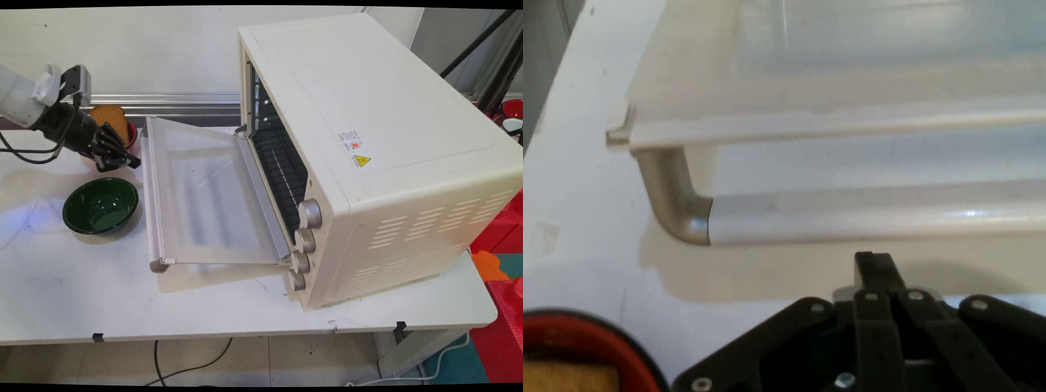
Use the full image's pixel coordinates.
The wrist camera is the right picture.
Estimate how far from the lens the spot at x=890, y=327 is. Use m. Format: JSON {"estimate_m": 0.113}
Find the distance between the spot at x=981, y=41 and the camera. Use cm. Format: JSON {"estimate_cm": 33.2}
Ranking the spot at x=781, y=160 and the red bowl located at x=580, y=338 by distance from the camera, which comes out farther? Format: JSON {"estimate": "spot at x=781, y=160"}
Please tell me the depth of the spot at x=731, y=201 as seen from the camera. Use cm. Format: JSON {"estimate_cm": 19.7}
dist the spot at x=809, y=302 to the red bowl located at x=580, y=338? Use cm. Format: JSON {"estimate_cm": 16.6}
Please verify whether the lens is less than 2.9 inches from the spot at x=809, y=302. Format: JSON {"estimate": false}
